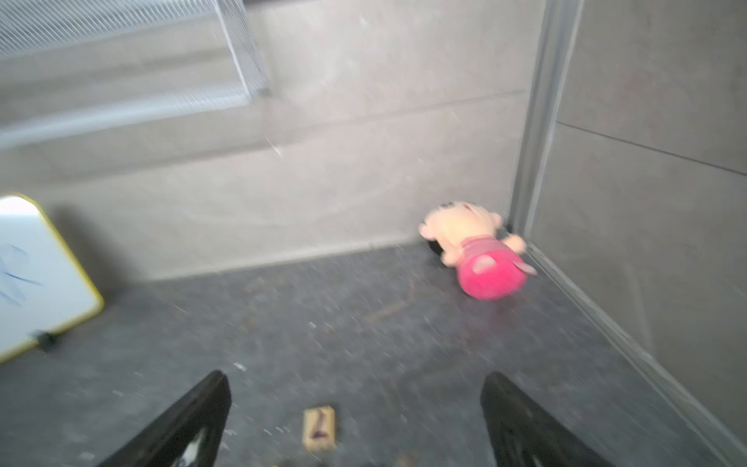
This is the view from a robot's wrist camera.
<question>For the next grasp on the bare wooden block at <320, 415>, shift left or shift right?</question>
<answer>left</answer>
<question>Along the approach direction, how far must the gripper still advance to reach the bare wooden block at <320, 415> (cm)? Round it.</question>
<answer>I'd say 11 centimeters.</answer>
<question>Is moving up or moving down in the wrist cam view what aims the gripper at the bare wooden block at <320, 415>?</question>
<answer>The gripper should go down.</answer>
